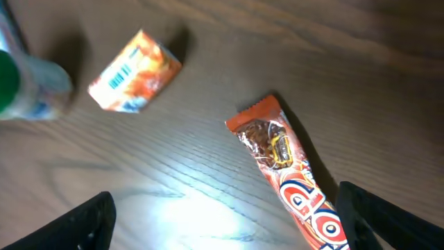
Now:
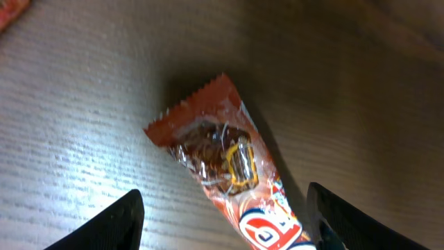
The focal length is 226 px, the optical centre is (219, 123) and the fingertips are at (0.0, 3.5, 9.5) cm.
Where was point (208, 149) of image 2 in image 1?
[259, 136]
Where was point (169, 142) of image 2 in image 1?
[237, 130]
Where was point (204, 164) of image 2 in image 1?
[256, 145]
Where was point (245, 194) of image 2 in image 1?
[284, 170]
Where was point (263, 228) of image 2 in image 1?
[296, 195]
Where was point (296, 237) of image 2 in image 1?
[320, 204]
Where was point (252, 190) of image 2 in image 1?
[289, 168]
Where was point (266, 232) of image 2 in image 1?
[298, 197]
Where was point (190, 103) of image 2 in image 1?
[250, 110]
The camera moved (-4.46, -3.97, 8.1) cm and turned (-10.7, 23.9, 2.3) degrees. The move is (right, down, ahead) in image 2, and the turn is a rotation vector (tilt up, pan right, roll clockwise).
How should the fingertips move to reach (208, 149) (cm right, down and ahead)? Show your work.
Same point in image 1: (259, 136)
Lens distortion: small
With the camera's turn undone = (259, 136) rotated by (10.7, -23.9, -2.3) degrees = (163, 93)
Disparity in y = 93 - 149 = -56 px
Pixels from centre = 93 - 123 = -30 px
Depth = (focal length * move down - pixels from centre * move ahead) / disparity = (226 * (-3.97) - (-30) * 8.1) / (-56) = (-897.22 - (-243)) / (-56) = -654.22 / (-56) = 11.7 cm
Right of the camera = (x - centre x) * depth / focal length = (208 - 219) * 11.7 / 226 = -0.6 cm
Down from the camera = (y - centre y) * depth / focal length = (149 - 123) * 11.7 / 226 = 1.3 cm
From the fingertips = (right, down, depth) - fingertips = (-0.6, 1.3, 11.7) - (0.0, 3.5, 9.5) = (-0.6, -2.2, 2.2) cm
Would the fingertips close on that exact spot? no
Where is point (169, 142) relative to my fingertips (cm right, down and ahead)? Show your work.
Same point in image 1: (237, 130)
Lens distortion: small
With the camera's turn undone = (237, 130) rotated by (10.7, -23.9, -2.3) degrees = (138, 87)
Disparity in y = 87 - 142 = -55 px
Pixels from centre = 87 - 123 = -36 px
Depth = (focal length * move down - pixels from centre * move ahead) / disparity = (226 * (-3.97) - (-36) * 8.1) / (-55) = (-897.22 - (-291.6)) / (-55) = -605.62 / (-55) = 11.0 cm
Right of the camera = (x - centre x) * depth / focal length = (169 - 219) * 11.0 / 226 = -2.4 cm
Down from the camera = (y - centre y) * depth / focal length = (142 - 123) * 11.0 / 226 = 0.9 cm
From the fingertips = (right, down, depth) - fingertips = (-2.4, 0.9, 11.0) - (0.0, 3.5, 9.5) = (-2.4, -2.6, 1.5) cm
Would the fingertips close on that exact spot? no
